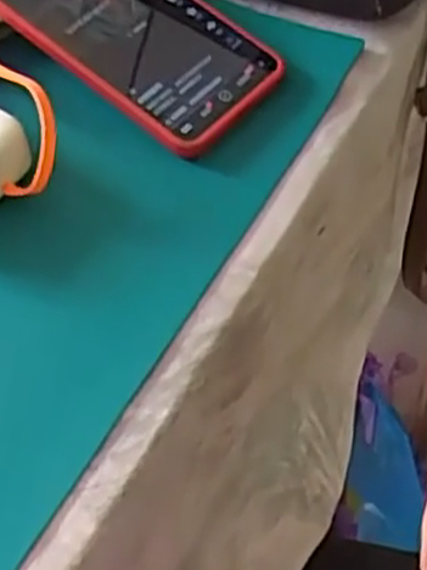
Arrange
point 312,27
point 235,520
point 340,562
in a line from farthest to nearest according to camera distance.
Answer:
point 340,562, point 235,520, point 312,27

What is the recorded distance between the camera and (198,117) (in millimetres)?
440

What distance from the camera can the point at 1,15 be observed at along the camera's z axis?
1.522 feet

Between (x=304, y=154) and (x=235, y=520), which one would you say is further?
(x=235, y=520)

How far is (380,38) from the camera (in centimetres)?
47.1

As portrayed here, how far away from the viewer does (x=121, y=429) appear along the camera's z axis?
36.5 cm

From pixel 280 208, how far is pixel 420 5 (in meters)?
0.15

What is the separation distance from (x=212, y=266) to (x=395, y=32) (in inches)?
6.36

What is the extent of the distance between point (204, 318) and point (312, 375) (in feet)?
0.82

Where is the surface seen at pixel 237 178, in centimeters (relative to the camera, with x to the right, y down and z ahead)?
(1.2, -5.1, 44.0)

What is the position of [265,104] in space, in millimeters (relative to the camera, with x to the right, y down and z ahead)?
(26, -89, 451)

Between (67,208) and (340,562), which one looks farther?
(340,562)

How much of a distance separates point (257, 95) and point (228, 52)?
3.0 cm

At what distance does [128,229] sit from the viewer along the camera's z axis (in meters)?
0.42

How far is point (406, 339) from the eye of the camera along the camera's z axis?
1.24m

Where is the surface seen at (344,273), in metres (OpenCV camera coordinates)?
(0.080, -0.007, 0.561)

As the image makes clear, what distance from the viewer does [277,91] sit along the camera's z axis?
45.6 centimetres

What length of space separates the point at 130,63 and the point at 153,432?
0.19 m

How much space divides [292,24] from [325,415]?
280 mm

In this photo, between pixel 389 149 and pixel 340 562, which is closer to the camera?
pixel 389 149

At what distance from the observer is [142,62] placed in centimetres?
45.0

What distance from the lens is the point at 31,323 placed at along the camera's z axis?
419mm

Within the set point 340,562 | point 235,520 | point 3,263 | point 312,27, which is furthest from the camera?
point 340,562
